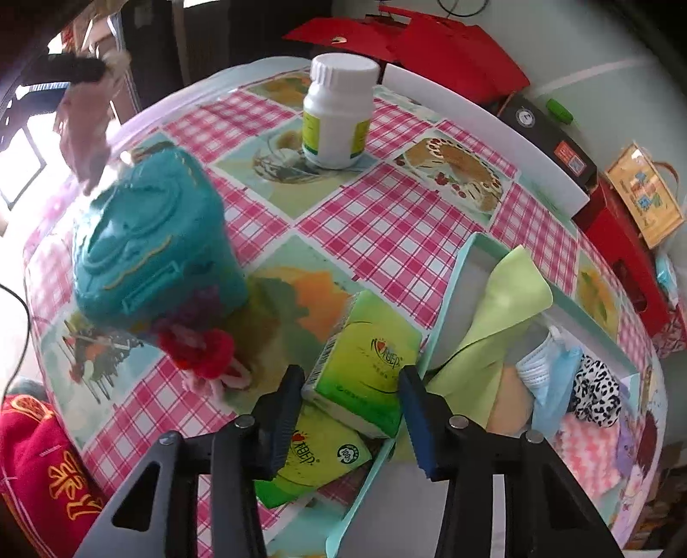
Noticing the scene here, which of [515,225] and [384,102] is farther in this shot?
[384,102]

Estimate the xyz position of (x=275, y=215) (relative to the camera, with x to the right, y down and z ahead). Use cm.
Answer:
(-5.5, -6.7, 18.9)

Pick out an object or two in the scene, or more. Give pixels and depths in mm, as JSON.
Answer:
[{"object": "teal tray", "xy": [476, 275], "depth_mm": 189}, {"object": "green tissue pack", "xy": [369, 365], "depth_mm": 119}]

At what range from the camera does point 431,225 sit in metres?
0.210

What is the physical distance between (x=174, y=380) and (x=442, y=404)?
0.152 metres

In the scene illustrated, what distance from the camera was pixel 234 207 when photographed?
18.8 centimetres

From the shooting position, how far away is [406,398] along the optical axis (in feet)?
0.338

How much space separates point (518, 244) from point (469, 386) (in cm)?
16.6

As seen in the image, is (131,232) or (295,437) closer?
(131,232)

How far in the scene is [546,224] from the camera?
0.242 metres

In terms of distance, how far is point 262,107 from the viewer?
24.6cm

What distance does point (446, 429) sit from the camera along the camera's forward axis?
0.241 ft

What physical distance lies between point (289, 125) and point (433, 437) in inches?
11.96

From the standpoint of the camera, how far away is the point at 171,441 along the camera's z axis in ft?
0.200

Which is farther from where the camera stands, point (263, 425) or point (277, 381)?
point (277, 381)

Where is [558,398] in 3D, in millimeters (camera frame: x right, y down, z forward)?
(136, 62, 122)

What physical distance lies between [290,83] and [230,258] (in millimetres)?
342

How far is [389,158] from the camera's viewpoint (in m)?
0.237
